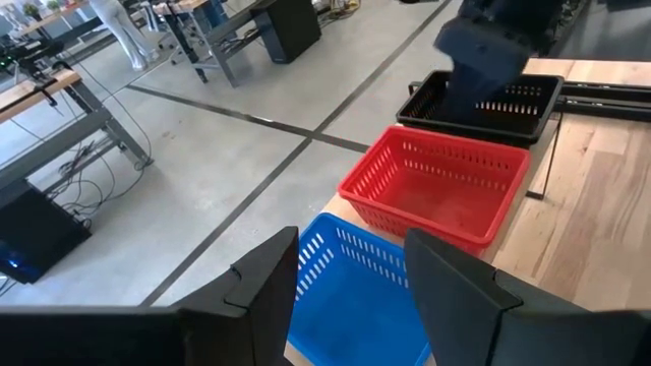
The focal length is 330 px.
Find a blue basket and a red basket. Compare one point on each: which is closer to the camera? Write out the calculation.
Blue basket: at (356, 326), depth ≈ 30.3 cm
Red basket: at (432, 181), depth ≈ 39.1 cm
Depths: 30.3 < 39.1
Closer to the camera: blue basket
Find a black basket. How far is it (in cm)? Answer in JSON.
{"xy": [510, 118], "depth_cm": 41.7}
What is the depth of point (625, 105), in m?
0.560
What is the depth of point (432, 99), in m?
0.456
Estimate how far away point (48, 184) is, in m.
2.713
